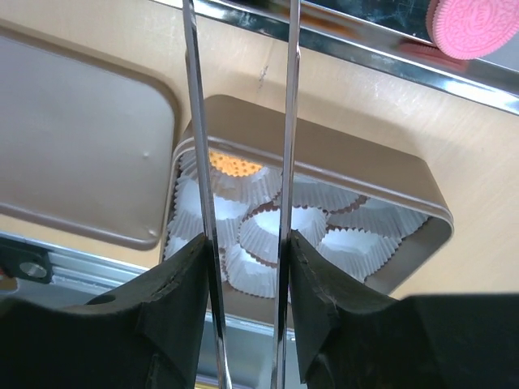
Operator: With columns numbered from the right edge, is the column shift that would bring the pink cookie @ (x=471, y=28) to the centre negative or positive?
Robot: positive
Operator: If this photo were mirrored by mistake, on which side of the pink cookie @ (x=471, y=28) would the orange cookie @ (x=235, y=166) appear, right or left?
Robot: right
